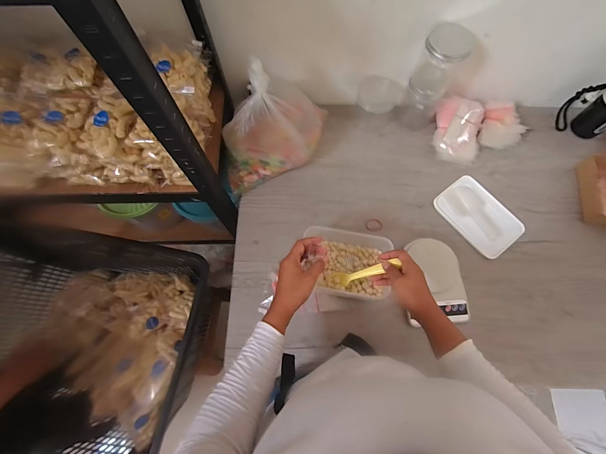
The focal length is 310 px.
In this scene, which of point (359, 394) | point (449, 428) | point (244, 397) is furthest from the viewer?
point (244, 397)

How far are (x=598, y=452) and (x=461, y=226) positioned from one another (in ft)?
3.108

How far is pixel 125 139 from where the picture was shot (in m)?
0.531

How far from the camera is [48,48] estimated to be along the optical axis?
0.564 metres

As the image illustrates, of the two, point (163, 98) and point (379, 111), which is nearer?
point (163, 98)

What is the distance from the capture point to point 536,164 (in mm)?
767

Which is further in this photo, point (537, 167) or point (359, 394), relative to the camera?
point (537, 167)

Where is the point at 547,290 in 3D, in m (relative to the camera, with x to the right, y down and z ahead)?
(0.527, 0.137, 0.658)

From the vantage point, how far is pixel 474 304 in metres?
0.698

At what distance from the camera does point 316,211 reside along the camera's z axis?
0.738 m

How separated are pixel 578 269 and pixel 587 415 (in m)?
0.720

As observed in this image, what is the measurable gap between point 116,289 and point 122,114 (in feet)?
1.843

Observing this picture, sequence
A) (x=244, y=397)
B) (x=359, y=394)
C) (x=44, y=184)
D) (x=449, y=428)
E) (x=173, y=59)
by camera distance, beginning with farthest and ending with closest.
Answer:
(x=44, y=184), (x=173, y=59), (x=244, y=397), (x=359, y=394), (x=449, y=428)

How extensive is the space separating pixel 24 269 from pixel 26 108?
19.81 inches

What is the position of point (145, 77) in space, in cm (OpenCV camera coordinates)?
(-19.2, -18.3, 37.3)

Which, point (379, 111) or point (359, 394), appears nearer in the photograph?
point (359, 394)

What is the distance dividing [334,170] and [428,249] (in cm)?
28.8

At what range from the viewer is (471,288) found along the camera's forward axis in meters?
0.705

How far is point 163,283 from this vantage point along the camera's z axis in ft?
2.785

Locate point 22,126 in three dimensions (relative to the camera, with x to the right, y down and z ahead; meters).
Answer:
(-0.493, -0.176, 0.538)

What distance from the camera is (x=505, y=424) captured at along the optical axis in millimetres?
247

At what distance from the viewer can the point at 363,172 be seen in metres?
0.760

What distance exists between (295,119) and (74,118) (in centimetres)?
40.8
